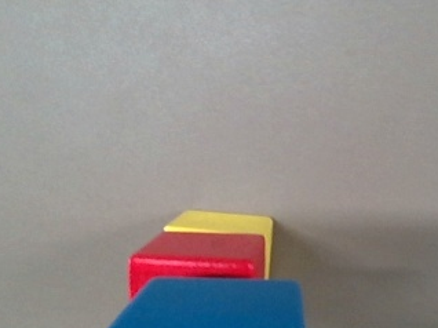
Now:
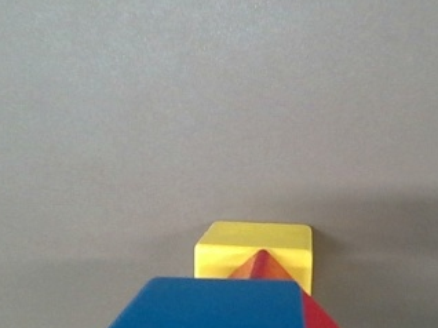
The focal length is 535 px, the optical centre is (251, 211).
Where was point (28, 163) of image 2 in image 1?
[18, 150]
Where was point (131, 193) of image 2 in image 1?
[111, 182]
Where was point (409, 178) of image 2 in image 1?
[363, 179]
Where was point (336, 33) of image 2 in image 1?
[302, 46]
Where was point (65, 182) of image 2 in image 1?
[52, 169]
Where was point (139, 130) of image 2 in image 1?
[122, 124]
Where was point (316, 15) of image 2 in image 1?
[284, 29]
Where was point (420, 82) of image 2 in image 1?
[375, 93]
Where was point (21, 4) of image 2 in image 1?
[20, 6]
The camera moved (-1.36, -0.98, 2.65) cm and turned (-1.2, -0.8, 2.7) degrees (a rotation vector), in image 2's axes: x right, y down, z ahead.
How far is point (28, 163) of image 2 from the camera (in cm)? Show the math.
Same point in image 1: (18, 150)
Lens distortion: small
With the camera's turn undone = (18, 150) rotated by (1.2, 0.8, -2.7) degrees = (23, 150)
Shift in y = 150 - 163 = -13 px
Pixels from centre = 150 - 211 = -61 px
Depth = (focal length × move down - pixels from centre × move ahead) / shift = (535 × (-0.98) - (-61) × 2.65) / (-13) = (-524.3 - (-161.65)) / (-13) = -362.65 / (-13) = 27.9 cm
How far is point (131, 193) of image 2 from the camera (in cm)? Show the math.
Same point in image 1: (111, 182)
Lens distortion: small
With the camera's turn undone = (111, 182) rotated by (1.2, 0.8, -2.7) degrees = (117, 177)
Shift in y = 177 - 193 = -16 px
Pixels from centre = 177 - 211 = -34 px
Depth = (focal length × move down - pixels from centre × move ahead) / shift = (535 × (-0.98) - (-34) × 2.65) / (-16) = (-524.3 - (-90.1)) / (-16) = -434.2 / (-16) = 27.1 cm
